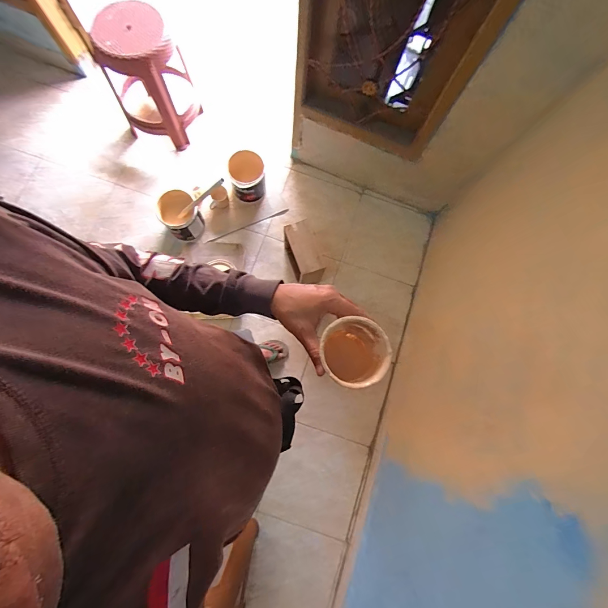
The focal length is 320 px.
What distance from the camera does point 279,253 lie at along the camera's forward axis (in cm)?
162.0

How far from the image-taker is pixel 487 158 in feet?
4.196

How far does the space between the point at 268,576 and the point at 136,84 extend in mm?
2289

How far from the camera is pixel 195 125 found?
1667 mm

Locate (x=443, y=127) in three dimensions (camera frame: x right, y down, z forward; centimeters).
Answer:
(55.9, -70.6, 127.8)

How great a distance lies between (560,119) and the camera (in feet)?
3.409

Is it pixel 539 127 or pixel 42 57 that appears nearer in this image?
pixel 539 127

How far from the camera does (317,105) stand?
1377 millimetres

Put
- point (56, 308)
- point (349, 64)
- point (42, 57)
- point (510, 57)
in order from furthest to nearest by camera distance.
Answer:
point (42, 57), point (349, 64), point (510, 57), point (56, 308)

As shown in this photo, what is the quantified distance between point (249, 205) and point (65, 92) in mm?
1133

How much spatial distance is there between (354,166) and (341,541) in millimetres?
1752

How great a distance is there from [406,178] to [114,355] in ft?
5.268

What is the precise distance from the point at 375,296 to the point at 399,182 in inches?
23.02

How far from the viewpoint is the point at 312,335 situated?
1.390ft

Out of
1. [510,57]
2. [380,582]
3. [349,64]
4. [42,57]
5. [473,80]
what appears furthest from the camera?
[42,57]

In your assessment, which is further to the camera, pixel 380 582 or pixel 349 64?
pixel 380 582

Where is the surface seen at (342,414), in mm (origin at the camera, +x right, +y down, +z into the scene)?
(181, 513, 1487)

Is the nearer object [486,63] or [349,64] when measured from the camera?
[486,63]

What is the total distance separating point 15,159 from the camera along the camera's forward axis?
1.543 meters

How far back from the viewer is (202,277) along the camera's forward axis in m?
0.460

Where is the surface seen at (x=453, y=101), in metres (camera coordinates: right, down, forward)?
(0.530, -0.716, 1.129)

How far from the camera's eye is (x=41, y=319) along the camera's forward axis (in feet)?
0.695

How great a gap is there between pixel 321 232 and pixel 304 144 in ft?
1.445
